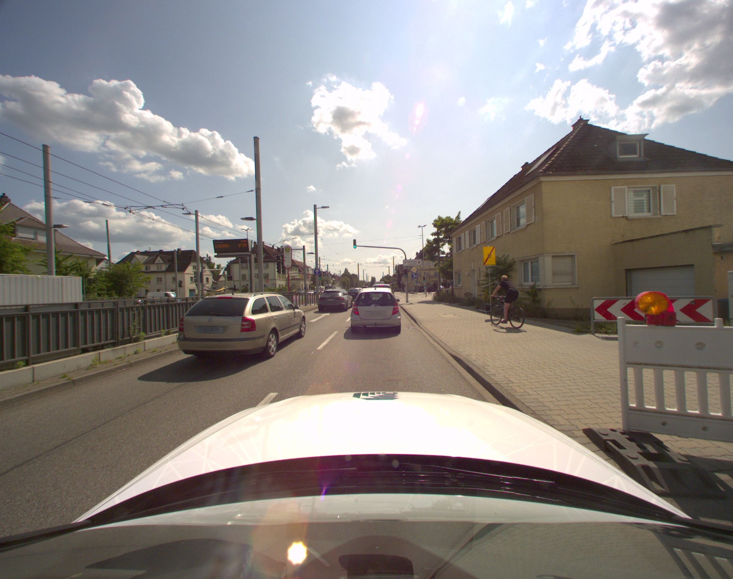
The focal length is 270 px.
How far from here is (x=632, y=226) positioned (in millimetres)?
12060

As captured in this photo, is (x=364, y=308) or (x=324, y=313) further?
(x=324, y=313)

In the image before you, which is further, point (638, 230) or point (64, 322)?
point (638, 230)

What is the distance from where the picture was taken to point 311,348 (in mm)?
6948

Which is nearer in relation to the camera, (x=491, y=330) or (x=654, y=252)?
(x=491, y=330)

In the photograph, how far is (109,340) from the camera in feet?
18.6

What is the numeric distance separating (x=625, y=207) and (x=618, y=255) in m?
2.16

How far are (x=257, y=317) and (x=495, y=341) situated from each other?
19.1 feet

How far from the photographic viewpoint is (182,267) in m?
69.4

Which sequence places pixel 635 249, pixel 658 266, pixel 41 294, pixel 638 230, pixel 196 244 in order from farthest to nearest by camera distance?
1. pixel 196 244
2. pixel 638 230
3. pixel 635 249
4. pixel 658 266
5. pixel 41 294

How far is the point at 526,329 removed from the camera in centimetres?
844

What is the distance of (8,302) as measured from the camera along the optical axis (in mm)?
4163

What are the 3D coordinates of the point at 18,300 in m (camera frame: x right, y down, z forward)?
(-5.50, 0.19, 4.28)

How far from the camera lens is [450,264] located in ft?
97.1

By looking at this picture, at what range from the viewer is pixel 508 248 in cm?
1510

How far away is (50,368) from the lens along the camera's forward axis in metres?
4.51

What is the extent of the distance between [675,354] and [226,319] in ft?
18.8

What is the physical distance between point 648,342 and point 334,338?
7.09 m

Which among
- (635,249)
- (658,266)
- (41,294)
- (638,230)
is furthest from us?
(638,230)

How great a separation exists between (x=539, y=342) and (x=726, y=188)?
46.1ft

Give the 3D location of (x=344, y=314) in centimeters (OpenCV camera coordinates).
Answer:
(-156, 154, 1584)

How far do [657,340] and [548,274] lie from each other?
434 inches

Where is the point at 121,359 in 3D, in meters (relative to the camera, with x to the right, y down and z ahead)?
(-5.13, 1.45, 5.64)
